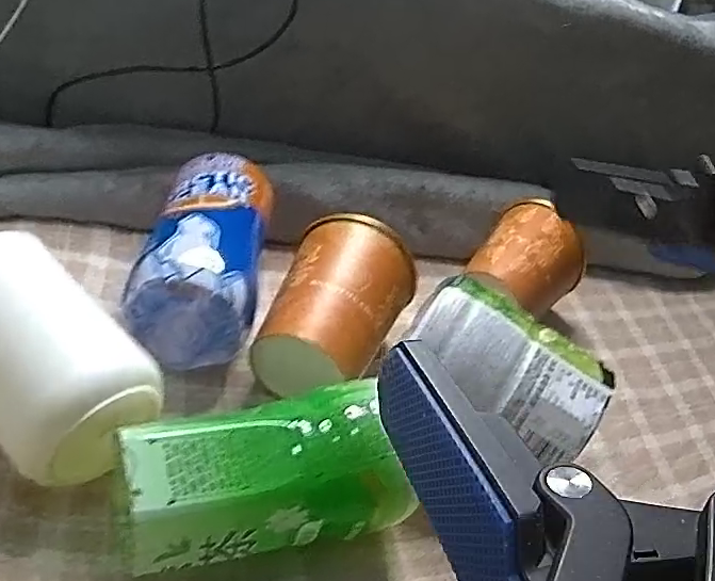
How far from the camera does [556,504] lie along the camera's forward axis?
0.279 ft

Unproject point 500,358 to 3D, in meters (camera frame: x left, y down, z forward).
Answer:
(-0.064, 0.031, 0.285)

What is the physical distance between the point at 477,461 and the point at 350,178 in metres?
0.354

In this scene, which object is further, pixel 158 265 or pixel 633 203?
pixel 158 265

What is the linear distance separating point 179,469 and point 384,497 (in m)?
0.080

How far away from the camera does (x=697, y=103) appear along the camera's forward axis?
0.520 metres

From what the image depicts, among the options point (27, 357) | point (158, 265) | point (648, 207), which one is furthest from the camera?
point (158, 265)

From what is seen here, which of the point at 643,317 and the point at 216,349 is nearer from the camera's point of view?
the point at 216,349

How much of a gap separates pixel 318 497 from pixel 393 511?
35 millimetres

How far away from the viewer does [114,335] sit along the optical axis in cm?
24.8

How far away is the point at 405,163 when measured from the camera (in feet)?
1.560

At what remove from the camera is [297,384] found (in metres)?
0.317

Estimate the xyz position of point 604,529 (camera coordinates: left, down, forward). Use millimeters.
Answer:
(-35, 33, 81)

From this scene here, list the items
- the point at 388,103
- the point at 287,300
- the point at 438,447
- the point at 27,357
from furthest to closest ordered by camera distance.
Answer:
the point at 388,103 > the point at 287,300 > the point at 27,357 > the point at 438,447

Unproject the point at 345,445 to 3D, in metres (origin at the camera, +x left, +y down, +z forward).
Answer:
(0.002, 0.058, 0.246)

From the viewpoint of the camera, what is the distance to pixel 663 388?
429 mm

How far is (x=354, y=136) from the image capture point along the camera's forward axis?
1.487 ft

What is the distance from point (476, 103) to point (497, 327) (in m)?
0.227

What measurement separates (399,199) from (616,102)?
21.3cm

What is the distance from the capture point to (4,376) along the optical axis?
22.0 cm

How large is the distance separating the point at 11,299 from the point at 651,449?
369mm

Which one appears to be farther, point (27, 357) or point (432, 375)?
point (27, 357)

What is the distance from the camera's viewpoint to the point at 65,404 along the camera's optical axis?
216mm
